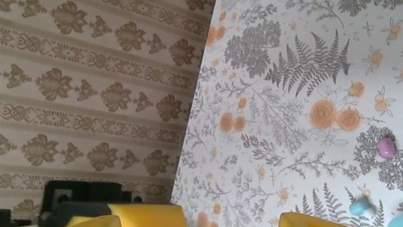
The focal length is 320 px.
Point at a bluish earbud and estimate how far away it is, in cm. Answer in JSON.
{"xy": [359, 207], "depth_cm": 36.5}
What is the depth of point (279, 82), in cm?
51.8
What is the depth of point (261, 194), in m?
0.508
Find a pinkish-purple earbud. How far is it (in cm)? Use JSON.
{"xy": [386, 148], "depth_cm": 34.7}
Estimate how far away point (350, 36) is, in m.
0.423
